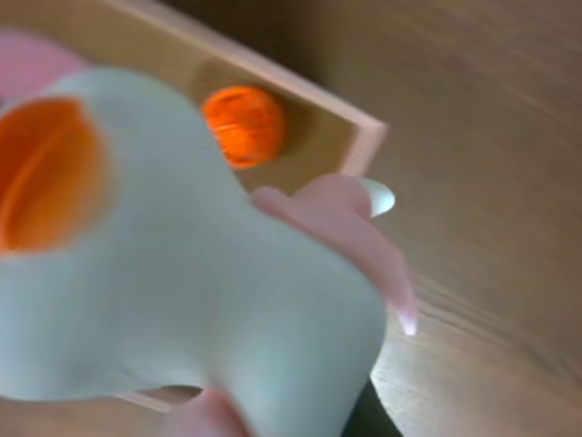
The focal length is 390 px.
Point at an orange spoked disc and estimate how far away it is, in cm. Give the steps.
Position in the image: (241, 109)
Endpoints: (230, 88), (267, 160)
Size in the image = √((267 - 230)² + (160 - 88)²) = 81 px
Physical size ≈ 5.2 cm
Depth = focal length · physical size / size in the image = 390 · 5.2 / 81 = 25.0 cm
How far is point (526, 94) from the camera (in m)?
0.282
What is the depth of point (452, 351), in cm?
34.0
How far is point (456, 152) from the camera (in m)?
0.291
